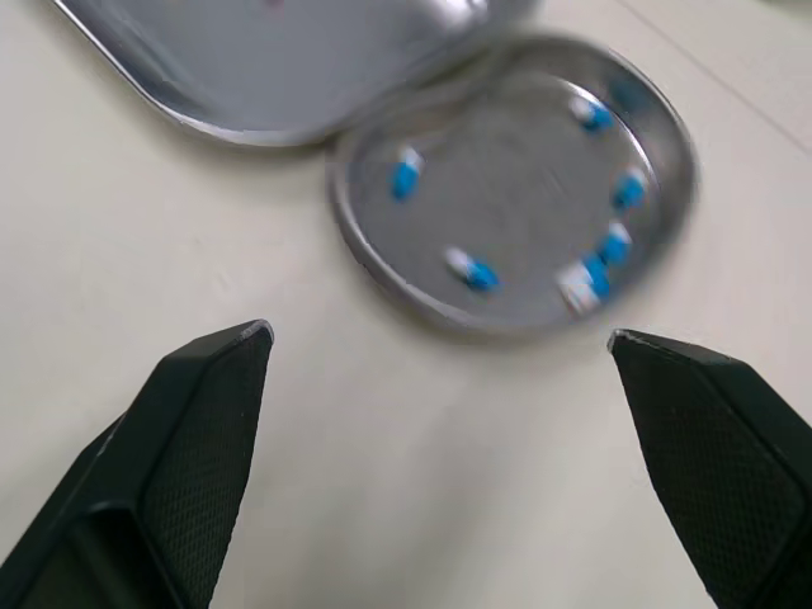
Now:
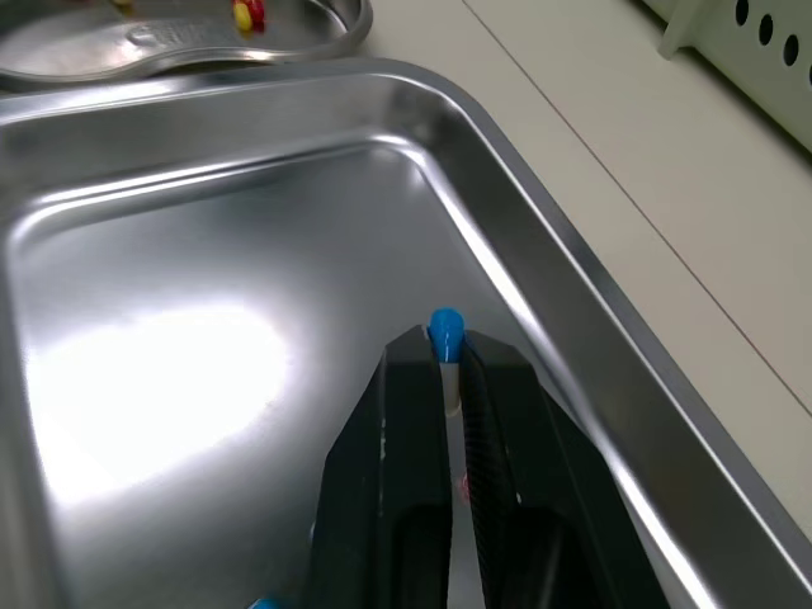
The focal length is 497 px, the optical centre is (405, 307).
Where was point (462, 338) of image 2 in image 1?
on the gripper
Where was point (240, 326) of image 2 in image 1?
out of view
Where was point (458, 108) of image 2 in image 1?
out of view
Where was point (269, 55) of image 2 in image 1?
out of view
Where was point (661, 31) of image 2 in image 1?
out of view
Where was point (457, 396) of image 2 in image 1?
on the gripper
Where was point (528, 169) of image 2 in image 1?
out of view
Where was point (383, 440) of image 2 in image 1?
on the gripper
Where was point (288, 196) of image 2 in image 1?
out of view
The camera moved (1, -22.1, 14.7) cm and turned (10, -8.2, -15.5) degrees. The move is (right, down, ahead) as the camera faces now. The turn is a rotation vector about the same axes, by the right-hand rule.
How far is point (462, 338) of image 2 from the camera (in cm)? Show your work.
Match in image 1: it moves with the camera, so can't triangulate
Depth ~ 9.7 cm
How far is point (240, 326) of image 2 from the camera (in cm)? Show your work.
Match in image 1: out of view, so can't triangulate
Depth ~ 15.7 cm
